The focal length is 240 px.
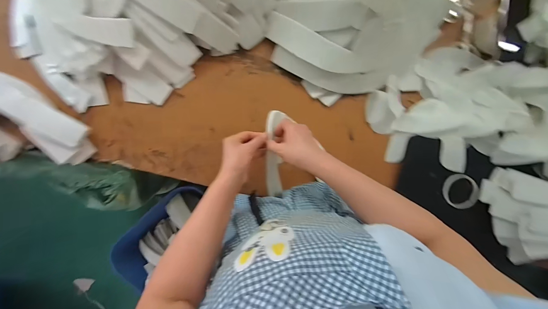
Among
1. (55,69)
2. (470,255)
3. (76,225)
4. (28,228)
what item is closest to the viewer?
(470,255)

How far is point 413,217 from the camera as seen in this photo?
0.349 m

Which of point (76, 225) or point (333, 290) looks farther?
point (76, 225)

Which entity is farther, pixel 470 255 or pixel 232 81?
pixel 232 81

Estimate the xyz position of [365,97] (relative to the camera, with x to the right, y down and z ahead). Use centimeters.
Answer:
(22.9, -14.3, 59.5)

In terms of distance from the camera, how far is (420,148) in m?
0.596

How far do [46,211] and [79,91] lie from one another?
1236 mm

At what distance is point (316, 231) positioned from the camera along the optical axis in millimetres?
300

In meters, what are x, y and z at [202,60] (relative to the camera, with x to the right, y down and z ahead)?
(-0.175, -0.233, 0.585)

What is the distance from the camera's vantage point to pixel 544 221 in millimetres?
548

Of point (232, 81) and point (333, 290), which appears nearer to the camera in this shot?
point (333, 290)

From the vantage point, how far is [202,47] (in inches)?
22.06

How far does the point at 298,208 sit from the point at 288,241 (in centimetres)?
17.6

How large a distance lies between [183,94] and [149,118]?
0.108 metres

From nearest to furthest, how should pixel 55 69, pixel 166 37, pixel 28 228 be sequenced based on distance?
pixel 166 37 < pixel 55 69 < pixel 28 228

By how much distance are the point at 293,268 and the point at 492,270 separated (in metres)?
0.252

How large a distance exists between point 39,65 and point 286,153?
2.079 feet

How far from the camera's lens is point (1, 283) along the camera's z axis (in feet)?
3.836

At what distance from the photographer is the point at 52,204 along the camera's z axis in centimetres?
137.4

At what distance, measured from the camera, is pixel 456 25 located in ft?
1.956

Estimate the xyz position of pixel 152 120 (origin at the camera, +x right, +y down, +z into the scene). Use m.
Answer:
(-0.308, -0.087, 0.601)

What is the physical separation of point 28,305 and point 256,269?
177.3cm

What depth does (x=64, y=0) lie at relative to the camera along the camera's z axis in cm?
46.9
